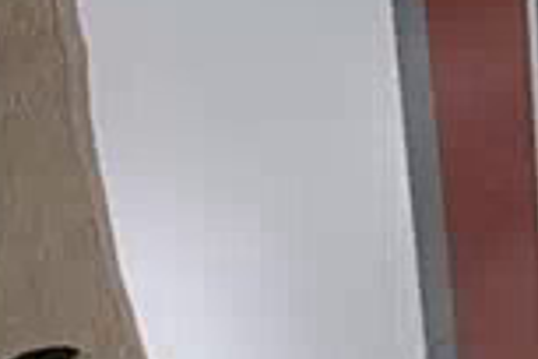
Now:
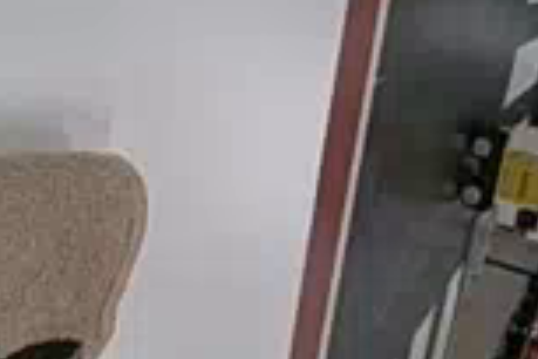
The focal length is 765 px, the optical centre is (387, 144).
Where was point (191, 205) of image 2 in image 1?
[228, 36]
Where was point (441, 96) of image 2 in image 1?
out of view
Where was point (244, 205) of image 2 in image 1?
[299, 49]
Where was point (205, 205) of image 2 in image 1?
[246, 40]
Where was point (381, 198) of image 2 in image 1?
out of view
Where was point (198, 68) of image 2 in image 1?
out of view
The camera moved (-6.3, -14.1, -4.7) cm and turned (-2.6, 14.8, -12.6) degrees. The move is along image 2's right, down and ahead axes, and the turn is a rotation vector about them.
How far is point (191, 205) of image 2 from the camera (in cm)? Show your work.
In image 1: (228, 36)
Lens distortion: small
Corrected for the turn = (228, 36) rotated by (2.6, -14.8, 12.6) degrees = (40, -69)
Parallax in y = -69 - 205 = -274 px
Pixels from centre = -69 - 144 = -213 px
Depth = (focal length * move down - pixels from centre * move ahead) / parallax = (765 * (-14.1) - (-213) * (-4.7)) / (-274) = (-10786.5 - 1001.1) / (-274) = -11787.6 / (-274) = 43.0 cm
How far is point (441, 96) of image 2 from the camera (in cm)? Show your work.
In image 1: out of view, so can't triangulate
Estimated depth: about 464.9 cm
